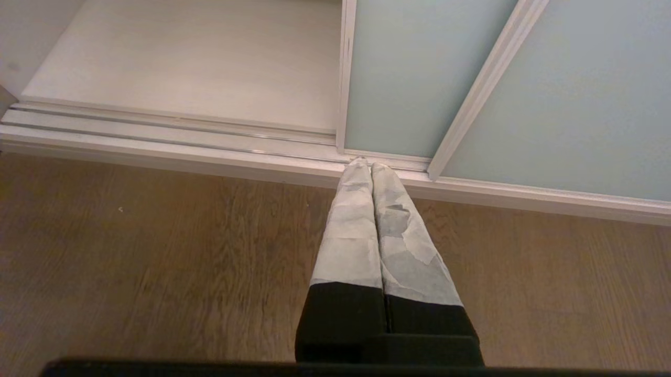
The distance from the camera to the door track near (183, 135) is 73.5 centimetres.
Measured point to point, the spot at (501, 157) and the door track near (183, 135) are 65.0 centimetres apart.
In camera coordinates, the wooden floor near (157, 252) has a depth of 69.4 centimetres.
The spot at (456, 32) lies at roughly 44.7 centimetres from the camera.
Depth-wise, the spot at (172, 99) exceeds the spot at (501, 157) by 14.3 centimetres.
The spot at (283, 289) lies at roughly 67.4 centimetres from the camera.
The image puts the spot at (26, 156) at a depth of 77.3 centimetres.
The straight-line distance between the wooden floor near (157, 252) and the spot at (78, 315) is 17.4 centimetres.
